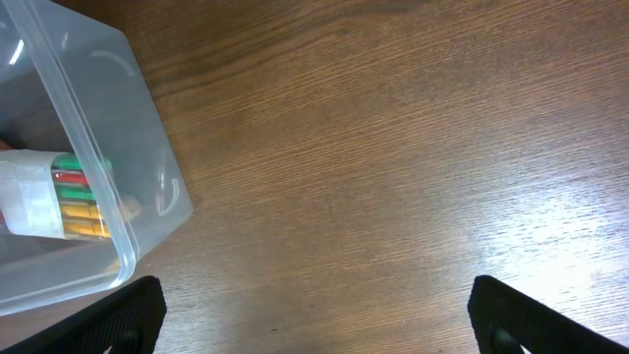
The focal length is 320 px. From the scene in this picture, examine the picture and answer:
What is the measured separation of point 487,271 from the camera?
0.845 feet

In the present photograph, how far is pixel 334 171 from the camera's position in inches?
10.14

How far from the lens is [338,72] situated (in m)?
0.24

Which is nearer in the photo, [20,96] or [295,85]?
[295,85]

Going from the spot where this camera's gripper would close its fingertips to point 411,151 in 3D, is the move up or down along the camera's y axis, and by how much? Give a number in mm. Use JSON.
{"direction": "up", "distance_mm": 53}

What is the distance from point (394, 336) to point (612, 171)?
0.21 metres

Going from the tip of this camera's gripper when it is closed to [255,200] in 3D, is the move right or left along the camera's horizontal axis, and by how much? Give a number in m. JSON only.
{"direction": "left", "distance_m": 0.048}

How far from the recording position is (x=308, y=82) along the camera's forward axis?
0.803 feet

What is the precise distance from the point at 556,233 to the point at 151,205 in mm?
303

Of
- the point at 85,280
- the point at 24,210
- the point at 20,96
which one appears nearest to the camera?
the point at 85,280

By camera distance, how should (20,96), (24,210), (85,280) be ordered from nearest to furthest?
(85,280) < (24,210) < (20,96)

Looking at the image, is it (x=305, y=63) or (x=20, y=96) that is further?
(x=20, y=96)

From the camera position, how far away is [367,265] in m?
0.27

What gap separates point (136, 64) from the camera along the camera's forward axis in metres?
0.26

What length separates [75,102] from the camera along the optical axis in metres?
0.17

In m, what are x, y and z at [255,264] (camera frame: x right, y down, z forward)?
(-0.051, 0.079, 0.287)

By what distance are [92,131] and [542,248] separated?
0.32 meters

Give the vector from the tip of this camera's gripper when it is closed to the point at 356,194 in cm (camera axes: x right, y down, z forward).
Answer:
(3.6, -2.0, 16.4)

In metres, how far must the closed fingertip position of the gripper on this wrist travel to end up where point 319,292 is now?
0.20

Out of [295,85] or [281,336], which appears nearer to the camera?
[295,85]

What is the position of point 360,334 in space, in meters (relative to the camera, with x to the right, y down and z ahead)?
(0.044, 0.144, 0.288)

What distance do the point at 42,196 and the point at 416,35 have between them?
1.012 ft

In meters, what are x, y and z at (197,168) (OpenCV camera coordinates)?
(-0.099, -0.006, 0.274)

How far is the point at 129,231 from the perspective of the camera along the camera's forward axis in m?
0.19

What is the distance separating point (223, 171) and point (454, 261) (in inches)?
8.09

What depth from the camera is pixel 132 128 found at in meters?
0.23

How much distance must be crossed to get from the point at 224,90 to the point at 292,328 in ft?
0.73
